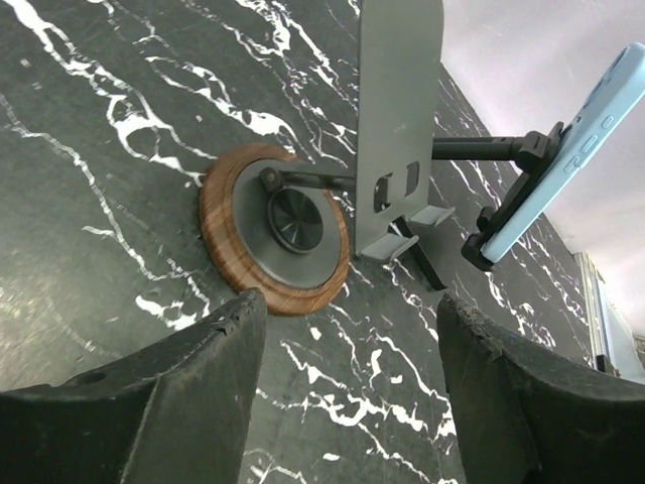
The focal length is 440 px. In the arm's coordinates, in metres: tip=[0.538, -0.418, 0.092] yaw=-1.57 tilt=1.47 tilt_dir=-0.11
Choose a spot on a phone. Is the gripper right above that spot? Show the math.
Phone: at (633, 73)
Going straight down, the gripper lands at: (234, 342)
Error right in the image: about 0.100 m
Error up in the image: about 0.127 m
Image right, in the arm's axes = (cos(yaw), sin(yaw)) = (cos(-1.57), sin(-1.57)) = (0.001, -1.000)
Image up, in the arm's axes = (-sin(yaw), cos(yaw)) = (1.000, 0.001)
Move = error right * image right + error up * image up = 0.100 * (0.001, -1.000) + 0.127 * (1.000, 0.001) = (0.127, -0.100) m
Target = tip + move = (0.538, -0.418) + (0.127, -0.100) = (0.665, -0.518) m
Distance to move = sqrt(0.127^2 + (-0.100)^2) = 0.162 m
Lined up (within 0.02 m)? 0.162 >= 0.02, so no
